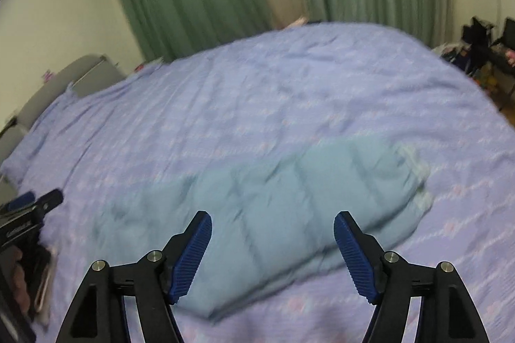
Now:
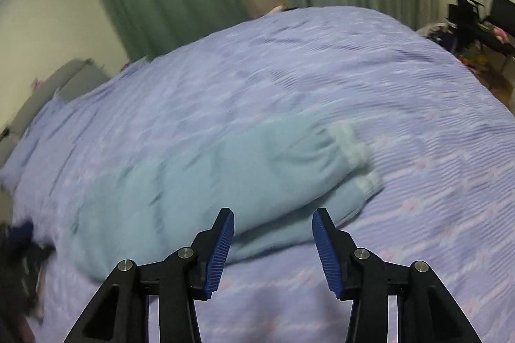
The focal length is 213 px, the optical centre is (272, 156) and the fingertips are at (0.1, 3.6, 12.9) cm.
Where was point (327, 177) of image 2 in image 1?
[407, 193]
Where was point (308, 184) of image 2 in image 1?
[394, 198]
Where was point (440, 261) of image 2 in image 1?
[473, 272]
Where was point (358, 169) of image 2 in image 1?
[418, 189]
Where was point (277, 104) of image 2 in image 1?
[328, 125]
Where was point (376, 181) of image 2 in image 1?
[430, 202]
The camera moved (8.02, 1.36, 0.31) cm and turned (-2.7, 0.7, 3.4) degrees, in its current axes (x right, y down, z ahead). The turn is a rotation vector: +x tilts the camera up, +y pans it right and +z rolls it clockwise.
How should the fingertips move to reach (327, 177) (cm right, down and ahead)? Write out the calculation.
Match in image 1: (407, 193)
Lens distortion: too large to triangulate
Estimated depth ~ 20.5 cm
Right of the camera = (x - centre x) * depth / focal length = (327 - 272) * 20.5 / 213 = 5.3 cm
Down from the camera = (y - centre y) * depth / focal length = (177 - 156) * 20.5 / 213 = 2.0 cm
From the fingertips = (right, down, depth) - fingertips = (5.3, 2.0, 20.5) - (0.1, 3.6, 12.9) = (5.2, -1.6, 7.6) cm
Between the fingers? no
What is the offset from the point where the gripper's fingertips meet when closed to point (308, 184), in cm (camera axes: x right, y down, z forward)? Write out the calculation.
Match in image 1: (394, 198)
Lens distortion: too large to triangulate
Estimated depth ~ 20.0 cm
Right of the camera = (x - centre x) * depth / focal length = (308 - 272) * 20.0 / 213 = 3.4 cm
Down from the camera = (y - centre y) * depth / focal length = (184 - 156) * 20.0 / 213 = 2.6 cm
From the fingertips = (right, down, depth) - fingertips = (3.4, 2.6, 20.0) - (0.1, 3.6, 12.9) = (3.3, -1.0, 7.1) cm
Between the fingers? no
